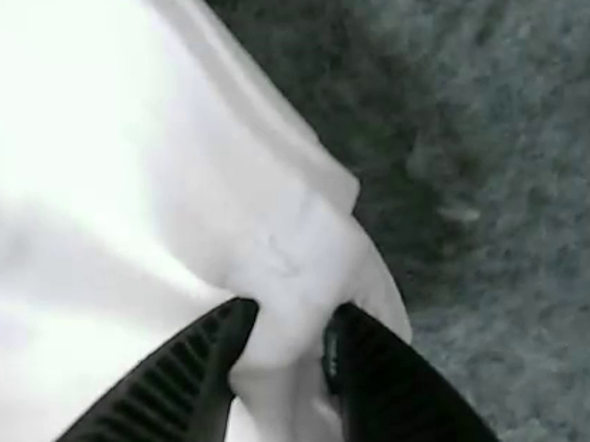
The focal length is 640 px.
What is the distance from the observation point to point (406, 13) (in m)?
0.098

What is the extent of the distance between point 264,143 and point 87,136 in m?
0.035

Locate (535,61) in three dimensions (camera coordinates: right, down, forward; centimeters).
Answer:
(3.5, -2.4, 9.7)

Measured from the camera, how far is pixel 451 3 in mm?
96

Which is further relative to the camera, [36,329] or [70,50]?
[36,329]

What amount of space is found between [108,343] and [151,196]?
0.122 ft

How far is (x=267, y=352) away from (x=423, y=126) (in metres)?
0.054

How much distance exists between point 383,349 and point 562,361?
32 mm

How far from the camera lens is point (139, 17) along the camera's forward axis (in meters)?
0.109

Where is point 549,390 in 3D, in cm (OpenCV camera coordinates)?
(4.7, 3.1, 11.7)

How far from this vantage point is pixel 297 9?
0.332ft

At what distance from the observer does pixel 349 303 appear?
122mm

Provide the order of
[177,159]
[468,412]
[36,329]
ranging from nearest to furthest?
[468,412], [177,159], [36,329]

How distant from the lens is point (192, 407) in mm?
101

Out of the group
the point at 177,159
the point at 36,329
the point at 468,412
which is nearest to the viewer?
the point at 468,412

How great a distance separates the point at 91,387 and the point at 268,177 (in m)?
0.066

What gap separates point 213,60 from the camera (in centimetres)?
10.9

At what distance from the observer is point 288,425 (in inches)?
5.18

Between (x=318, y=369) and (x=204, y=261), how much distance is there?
0.102 ft

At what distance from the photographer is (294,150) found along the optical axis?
113 mm

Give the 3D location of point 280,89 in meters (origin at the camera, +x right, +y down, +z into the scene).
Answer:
(-0.002, -0.021, 0.106)

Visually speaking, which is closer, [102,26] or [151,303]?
[102,26]

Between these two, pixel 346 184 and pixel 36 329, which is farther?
pixel 36 329
